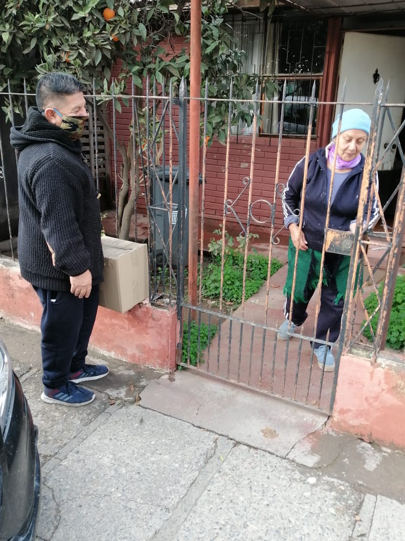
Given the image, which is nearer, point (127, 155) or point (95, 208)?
point (95, 208)

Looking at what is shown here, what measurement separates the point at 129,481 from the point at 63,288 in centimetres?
111

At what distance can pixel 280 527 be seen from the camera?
209cm

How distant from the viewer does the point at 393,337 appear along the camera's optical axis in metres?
3.49

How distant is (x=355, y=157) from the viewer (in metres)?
2.75

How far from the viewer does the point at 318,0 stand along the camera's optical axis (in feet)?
14.9

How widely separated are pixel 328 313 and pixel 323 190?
2.86 feet

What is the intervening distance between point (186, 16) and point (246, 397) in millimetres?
4044

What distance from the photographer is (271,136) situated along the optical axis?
20.0ft

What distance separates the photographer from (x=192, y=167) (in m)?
3.37

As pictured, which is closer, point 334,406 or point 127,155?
point 334,406

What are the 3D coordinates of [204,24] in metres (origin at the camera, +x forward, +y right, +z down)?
(4.18, 0.02, -2.30)

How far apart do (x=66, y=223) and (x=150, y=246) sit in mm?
987

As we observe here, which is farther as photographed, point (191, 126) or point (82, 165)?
point (191, 126)

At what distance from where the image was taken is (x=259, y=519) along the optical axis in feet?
6.97

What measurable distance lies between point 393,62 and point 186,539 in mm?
5905

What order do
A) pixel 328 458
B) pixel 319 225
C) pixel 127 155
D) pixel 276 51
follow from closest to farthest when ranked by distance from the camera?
1. pixel 328 458
2. pixel 319 225
3. pixel 127 155
4. pixel 276 51

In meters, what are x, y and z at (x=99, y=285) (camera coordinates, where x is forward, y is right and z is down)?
(2.99, -0.69, 0.10)

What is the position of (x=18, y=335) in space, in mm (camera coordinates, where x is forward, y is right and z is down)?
(3867, -1574, 555)

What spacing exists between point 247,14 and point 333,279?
4.40 metres

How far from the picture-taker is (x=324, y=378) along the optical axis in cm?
320

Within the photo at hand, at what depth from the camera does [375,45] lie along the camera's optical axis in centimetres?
543

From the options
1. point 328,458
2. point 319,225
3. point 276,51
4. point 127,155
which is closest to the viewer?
point 328,458
